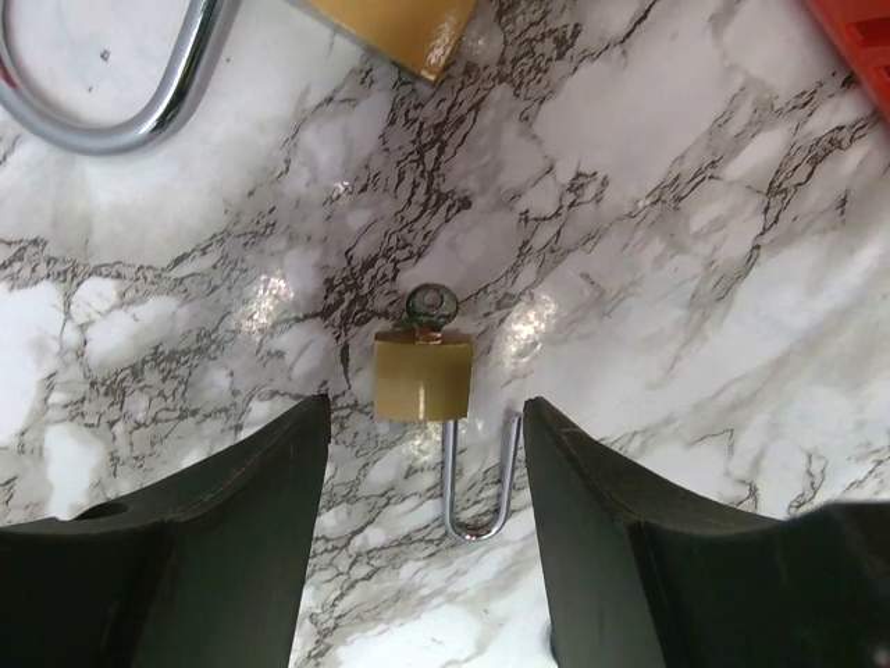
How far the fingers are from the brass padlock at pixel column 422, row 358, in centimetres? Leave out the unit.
1.9
